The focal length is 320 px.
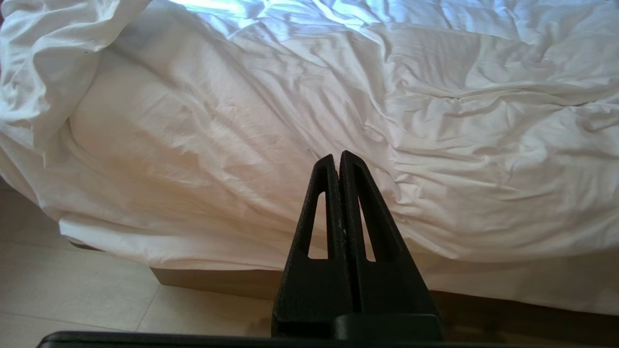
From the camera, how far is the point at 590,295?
486 mm

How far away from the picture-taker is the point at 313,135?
1.338ft

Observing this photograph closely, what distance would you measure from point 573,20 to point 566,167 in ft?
1.841

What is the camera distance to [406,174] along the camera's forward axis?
1.294 ft

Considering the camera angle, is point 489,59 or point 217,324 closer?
point 489,59

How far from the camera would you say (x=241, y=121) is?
1.336ft

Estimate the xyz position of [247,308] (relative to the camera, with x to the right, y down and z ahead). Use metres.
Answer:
(-0.157, 0.333, 0.822)

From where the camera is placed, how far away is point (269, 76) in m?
0.475

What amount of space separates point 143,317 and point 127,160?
0.563m

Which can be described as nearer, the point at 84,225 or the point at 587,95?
the point at 587,95

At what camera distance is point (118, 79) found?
0.442m

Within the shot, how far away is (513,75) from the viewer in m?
0.509

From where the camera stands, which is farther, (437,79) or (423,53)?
(423,53)

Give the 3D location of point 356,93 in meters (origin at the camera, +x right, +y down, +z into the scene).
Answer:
(0.069, -0.125, 0.455)

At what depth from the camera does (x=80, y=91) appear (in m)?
0.425

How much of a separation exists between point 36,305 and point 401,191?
0.998m

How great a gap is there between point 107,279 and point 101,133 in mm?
632

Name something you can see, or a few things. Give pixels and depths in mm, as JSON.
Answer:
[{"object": "duvet", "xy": [435, 145], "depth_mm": 388}]
